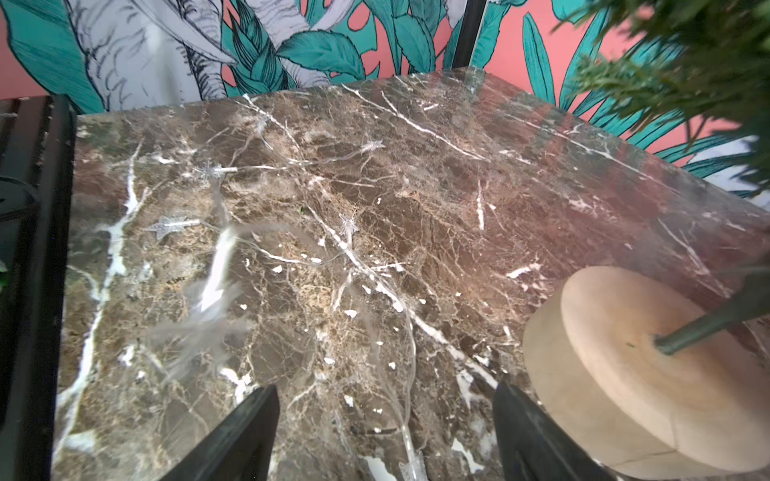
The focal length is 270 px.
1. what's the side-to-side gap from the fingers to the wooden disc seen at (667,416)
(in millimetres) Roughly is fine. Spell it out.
Right one hundred thirty-five millimetres.
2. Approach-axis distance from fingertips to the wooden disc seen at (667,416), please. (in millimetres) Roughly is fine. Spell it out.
Nineteen millimetres.
